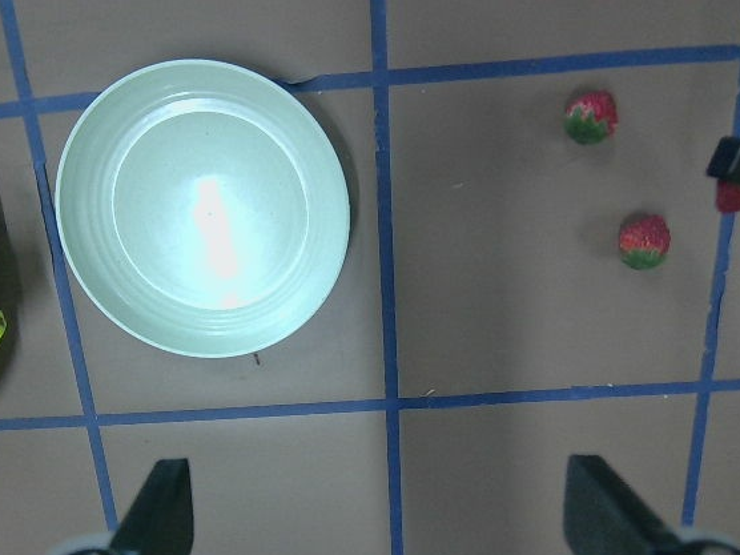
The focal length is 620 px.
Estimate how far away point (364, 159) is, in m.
0.425
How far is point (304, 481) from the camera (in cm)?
50.7
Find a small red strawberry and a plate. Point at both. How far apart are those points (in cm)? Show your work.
Small red strawberry: pixel (592, 112), depth ≈ 38.6 cm
Plate: pixel (202, 197), depth ≈ 43.0 cm
Gap across the image ≈ 25.5 cm
Depth gap = 43.0 − 38.6 = 4.4 cm
Total distance = √(gap across the image² + depth gap²) = √(25.5² + 4.4²) = 25.9 cm
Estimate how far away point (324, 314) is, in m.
0.461
